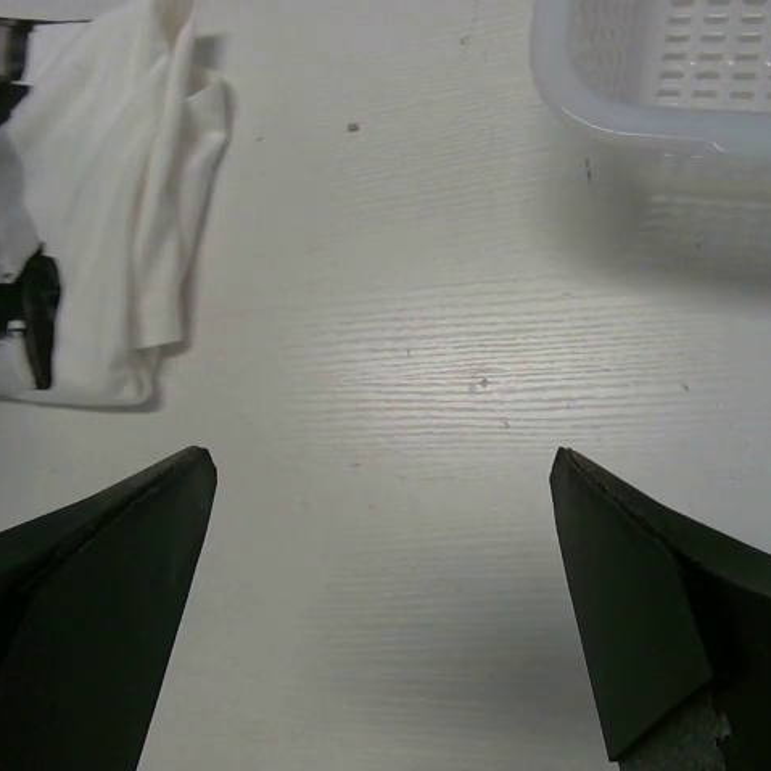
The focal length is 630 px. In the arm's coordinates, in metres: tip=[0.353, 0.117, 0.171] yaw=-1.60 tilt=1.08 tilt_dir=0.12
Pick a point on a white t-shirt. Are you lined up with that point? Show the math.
White t-shirt: pixel (94, 176)
Spot straight below the gripper: (480, 486)
Gap right in the picture ~ -0.214 m
Gap up in the picture ~ 0.173 m
Picture right, in the arm's axes = (cos(yaw), sin(yaw)) = (cos(-1.60), sin(-1.60)) = (-0.029, -1.000)
Picture up, in the arm's axes = (-sin(yaw), cos(yaw)) = (1.000, -0.029)
Move = gap right * picture right + gap up * picture up = -0.214 * (-0.029, -1.000) + 0.173 * (1.000, -0.029) = (0.179, 0.209) m
New position = tip + move = (0.353, 0.117) + (0.179, 0.209) = (0.532, 0.326) m
Distance to move = sqrt(0.179**2 + 0.209**2) = 0.275 m
Lined up (within 0.02 m)? 0.275 >= 0.02, so no
